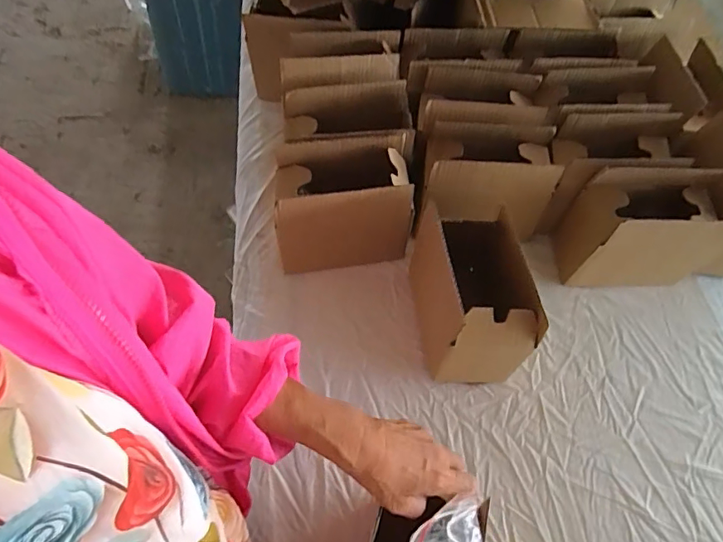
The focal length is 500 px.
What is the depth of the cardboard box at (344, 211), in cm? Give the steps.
Edge pixels: (344, 136), (344, 268)
Actual span: about 18.0 cm
Span in the image = 268 - 136 = 132 px
Depth = focal length * actual span / span in the image = 500 * 18.0 / 132 = 68.2 cm
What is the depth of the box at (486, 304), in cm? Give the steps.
Edge pixels: (501, 209), (500, 382)
Actual span: about 21.2 cm
Span in the image = sqrt((501 - 500)^2 + (382 - 209)^2) = 173 px
Depth = focal length * actual span / span in the image = 500 * 21.2 / 173 = 61.3 cm
